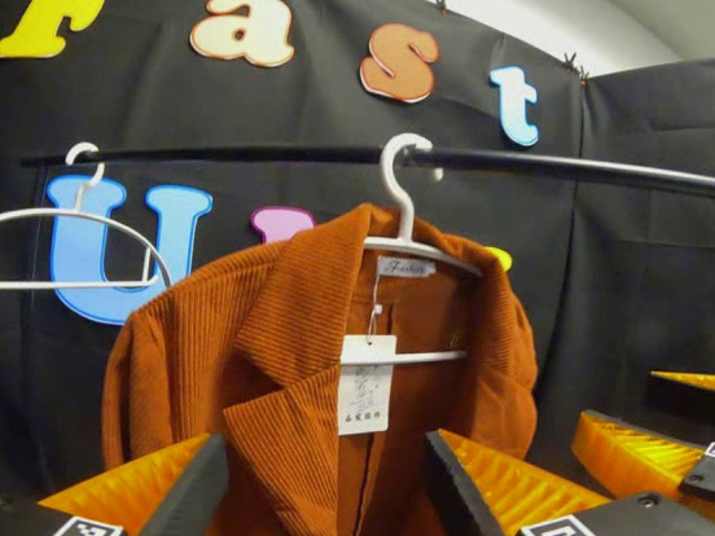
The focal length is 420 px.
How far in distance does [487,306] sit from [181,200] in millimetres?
597

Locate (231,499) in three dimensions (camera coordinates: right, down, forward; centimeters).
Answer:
(-8.7, 19.3, 24.8)

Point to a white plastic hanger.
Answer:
(407,215)

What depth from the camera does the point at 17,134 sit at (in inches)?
22.46

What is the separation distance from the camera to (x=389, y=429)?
322mm

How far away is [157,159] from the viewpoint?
1.202 ft

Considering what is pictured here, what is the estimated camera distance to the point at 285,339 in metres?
0.25

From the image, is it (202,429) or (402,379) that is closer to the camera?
(202,429)

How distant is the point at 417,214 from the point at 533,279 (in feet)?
1.18

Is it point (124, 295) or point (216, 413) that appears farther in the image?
point (124, 295)

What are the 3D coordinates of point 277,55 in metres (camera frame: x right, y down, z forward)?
(-0.167, -0.528, 0.781)

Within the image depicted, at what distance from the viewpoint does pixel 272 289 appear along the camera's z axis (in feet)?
0.82

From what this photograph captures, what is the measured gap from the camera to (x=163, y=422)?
0.708ft

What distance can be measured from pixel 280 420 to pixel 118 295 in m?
0.57

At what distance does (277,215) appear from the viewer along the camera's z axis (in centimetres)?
77.7

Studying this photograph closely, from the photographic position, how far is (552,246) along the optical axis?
0.99 metres

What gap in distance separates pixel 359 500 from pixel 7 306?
747 millimetres

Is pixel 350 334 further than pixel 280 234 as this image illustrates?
No
